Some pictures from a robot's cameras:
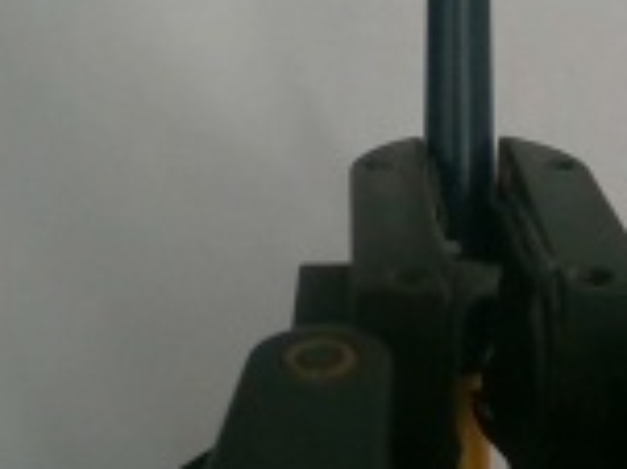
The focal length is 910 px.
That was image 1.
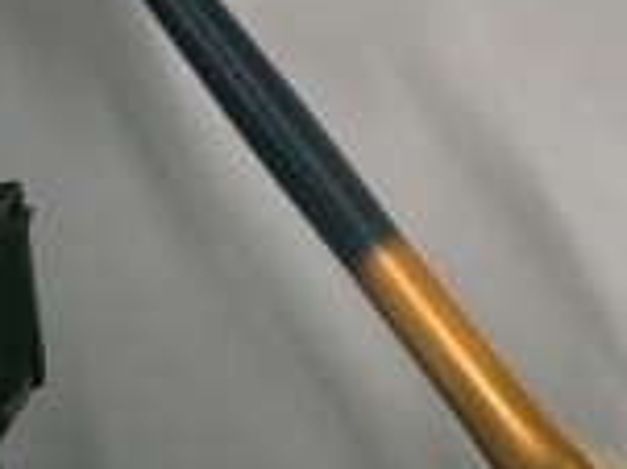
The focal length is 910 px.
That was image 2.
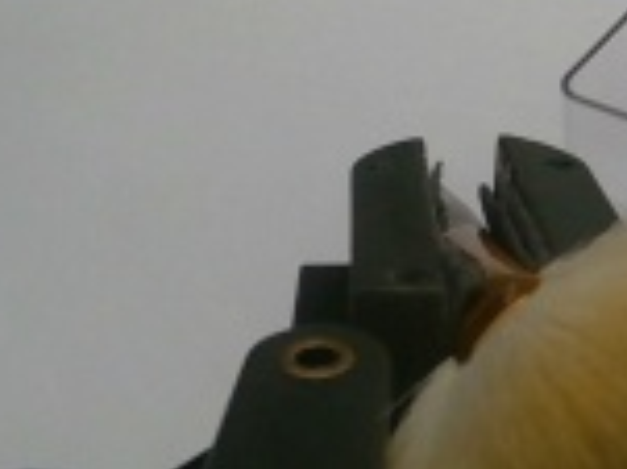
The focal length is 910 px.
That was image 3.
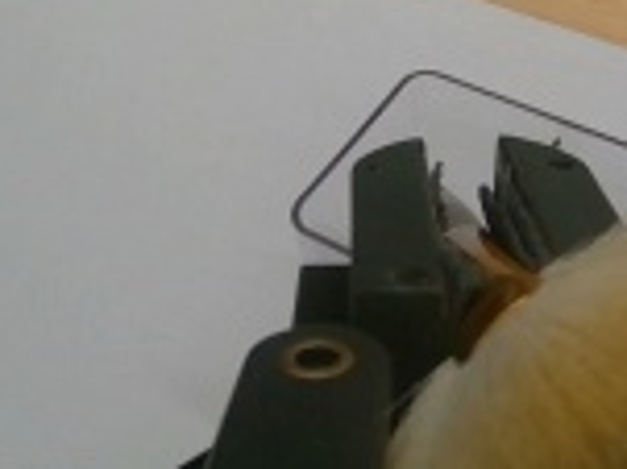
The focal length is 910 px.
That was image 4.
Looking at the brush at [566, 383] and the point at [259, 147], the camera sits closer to the brush at [566, 383].
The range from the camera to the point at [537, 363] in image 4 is 73 millimetres.
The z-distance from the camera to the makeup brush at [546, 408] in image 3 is 70 millimetres.
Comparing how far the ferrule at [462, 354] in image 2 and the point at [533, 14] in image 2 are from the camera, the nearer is the ferrule at [462, 354] in image 2.
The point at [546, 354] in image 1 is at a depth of 76 millimetres.
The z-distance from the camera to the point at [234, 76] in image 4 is 399 millimetres.
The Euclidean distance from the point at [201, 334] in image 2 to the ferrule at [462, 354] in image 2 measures 69 millimetres.
